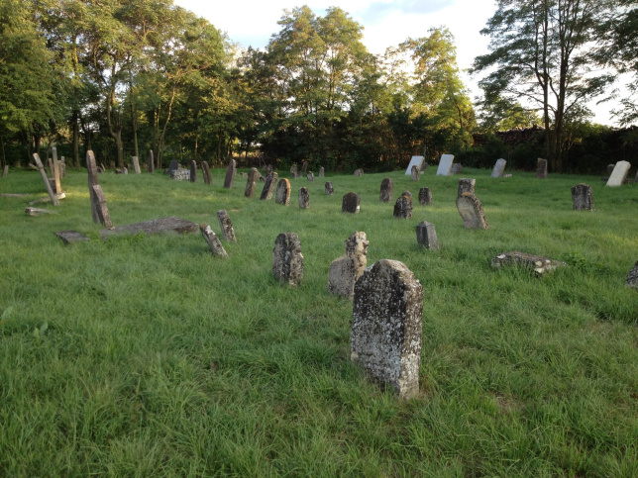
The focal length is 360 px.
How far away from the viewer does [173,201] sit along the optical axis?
13.5 metres

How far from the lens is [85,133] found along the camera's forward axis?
3703 centimetres

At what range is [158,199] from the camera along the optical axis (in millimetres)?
13758

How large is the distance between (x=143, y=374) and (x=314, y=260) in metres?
3.51

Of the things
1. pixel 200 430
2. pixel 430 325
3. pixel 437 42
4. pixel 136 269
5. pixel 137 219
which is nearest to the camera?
pixel 200 430

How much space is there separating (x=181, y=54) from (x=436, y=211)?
96.8ft

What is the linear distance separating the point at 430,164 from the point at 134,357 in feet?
110

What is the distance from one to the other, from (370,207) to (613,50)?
18.7 meters

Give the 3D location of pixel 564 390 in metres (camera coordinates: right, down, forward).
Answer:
(1.78, 1.10, 2.61)

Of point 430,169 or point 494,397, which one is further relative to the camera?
point 430,169

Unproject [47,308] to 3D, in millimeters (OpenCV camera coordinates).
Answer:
(-2910, 742, 3859)

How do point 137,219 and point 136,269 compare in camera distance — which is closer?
point 136,269

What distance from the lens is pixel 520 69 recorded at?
80.7ft

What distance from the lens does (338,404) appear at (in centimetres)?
251

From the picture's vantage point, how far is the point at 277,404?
8.23 feet

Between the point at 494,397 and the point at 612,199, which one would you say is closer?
the point at 494,397

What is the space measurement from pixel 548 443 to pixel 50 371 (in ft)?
11.2

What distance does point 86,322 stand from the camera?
11.7 ft

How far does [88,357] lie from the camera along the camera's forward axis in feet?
9.54

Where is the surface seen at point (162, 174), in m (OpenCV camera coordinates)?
(-10.23, -4.22, 23.64)

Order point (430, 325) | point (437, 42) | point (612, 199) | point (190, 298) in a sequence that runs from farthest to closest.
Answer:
1. point (437, 42)
2. point (612, 199)
3. point (190, 298)
4. point (430, 325)

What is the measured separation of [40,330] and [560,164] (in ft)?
92.7

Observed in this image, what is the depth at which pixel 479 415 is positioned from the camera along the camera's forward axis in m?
2.34
